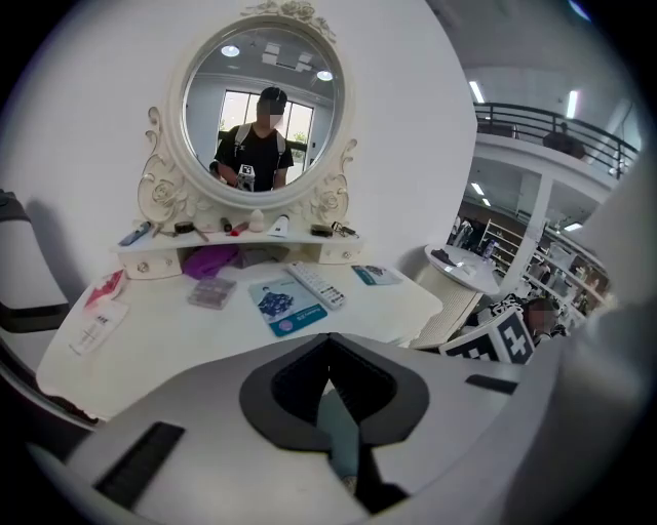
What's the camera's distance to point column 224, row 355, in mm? roughly 177 mm
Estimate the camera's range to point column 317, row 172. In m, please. roughly 0.439 m
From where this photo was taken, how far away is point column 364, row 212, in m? roughly 0.613 m
